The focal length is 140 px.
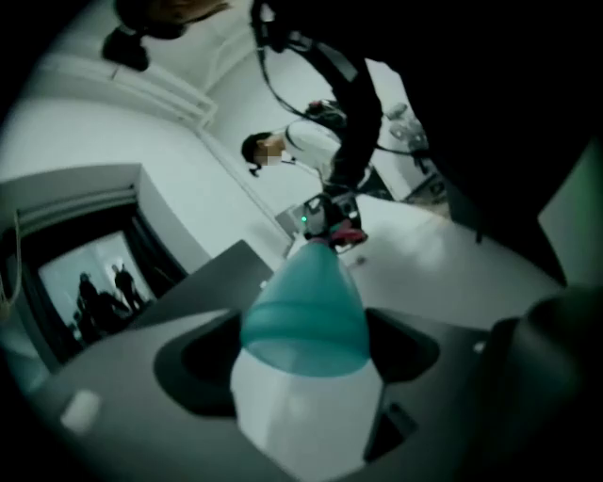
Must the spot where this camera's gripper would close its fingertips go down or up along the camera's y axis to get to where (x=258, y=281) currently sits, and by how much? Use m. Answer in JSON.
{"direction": "down", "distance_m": 0.106}

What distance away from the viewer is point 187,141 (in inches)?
41.12

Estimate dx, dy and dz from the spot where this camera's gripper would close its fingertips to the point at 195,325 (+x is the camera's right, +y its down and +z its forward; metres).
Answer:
(-0.063, -0.010, -0.053)

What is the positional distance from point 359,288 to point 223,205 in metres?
1.073

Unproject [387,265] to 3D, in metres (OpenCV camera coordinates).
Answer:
(0.171, 0.049, 0.259)

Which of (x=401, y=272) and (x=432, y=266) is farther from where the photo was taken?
(x=401, y=272)

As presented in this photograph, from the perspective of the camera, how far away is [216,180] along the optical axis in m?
1.107

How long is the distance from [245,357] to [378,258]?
16.18 inches

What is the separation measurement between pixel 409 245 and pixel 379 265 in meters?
0.077

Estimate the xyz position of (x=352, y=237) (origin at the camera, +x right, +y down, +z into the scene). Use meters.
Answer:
(0.066, -0.005, 0.180)

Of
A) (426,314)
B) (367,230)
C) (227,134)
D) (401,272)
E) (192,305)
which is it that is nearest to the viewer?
(426,314)

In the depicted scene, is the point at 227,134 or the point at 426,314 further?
the point at 227,134

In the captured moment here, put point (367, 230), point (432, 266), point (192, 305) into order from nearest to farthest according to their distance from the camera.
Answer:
point (432, 266) → point (192, 305) → point (367, 230)

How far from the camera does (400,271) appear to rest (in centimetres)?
22.3

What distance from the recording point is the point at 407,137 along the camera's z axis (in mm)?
1196

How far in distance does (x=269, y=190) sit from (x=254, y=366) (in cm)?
180.6

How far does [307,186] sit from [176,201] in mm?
1403

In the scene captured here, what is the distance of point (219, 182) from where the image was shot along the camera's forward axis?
1.130 metres

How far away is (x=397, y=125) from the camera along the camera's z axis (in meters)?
1.198

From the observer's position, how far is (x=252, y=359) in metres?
0.270

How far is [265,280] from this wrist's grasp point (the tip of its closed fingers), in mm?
500

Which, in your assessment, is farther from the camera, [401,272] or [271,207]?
[271,207]

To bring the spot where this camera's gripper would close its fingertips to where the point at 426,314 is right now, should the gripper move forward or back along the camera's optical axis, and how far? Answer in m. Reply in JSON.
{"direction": "forward", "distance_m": 0.026}

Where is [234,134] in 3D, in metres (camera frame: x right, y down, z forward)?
(-0.901, -1.418, 1.500)

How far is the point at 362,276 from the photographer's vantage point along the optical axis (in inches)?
11.41

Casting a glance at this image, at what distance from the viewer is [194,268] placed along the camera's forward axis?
0.655 meters

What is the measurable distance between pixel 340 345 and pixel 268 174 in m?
1.914
